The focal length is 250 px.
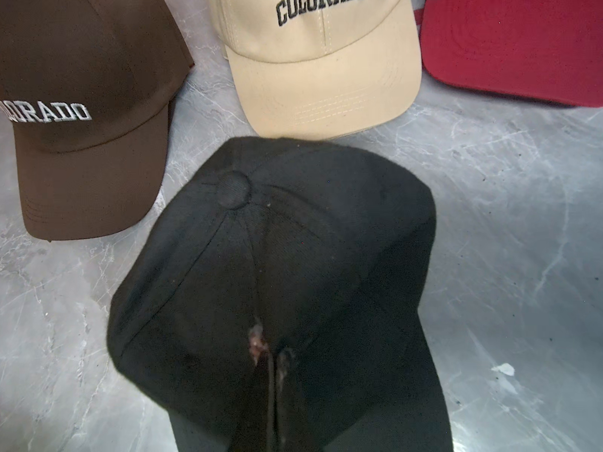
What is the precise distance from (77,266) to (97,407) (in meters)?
0.127

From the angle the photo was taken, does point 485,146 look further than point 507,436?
Yes

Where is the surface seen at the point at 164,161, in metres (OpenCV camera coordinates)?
(-0.146, -0.064, 0.253)

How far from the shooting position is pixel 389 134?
0.802 ft

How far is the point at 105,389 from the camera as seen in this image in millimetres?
211

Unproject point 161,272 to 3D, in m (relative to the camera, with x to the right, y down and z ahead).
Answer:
(-0.065, 0.020, 0.112)

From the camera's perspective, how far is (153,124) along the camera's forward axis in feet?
0.806

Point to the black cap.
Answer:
(274,234)

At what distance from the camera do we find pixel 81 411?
0.209m

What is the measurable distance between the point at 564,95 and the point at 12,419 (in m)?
0.535

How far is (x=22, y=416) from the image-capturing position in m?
0.212

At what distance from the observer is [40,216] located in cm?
21.9

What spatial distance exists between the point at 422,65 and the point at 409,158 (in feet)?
0.302

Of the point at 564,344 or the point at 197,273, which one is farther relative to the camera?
the point at 564,344

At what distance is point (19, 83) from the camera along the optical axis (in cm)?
16.8

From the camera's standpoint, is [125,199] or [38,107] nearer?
[38,107]

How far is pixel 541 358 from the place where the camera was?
195mm

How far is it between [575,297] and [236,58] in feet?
1.116
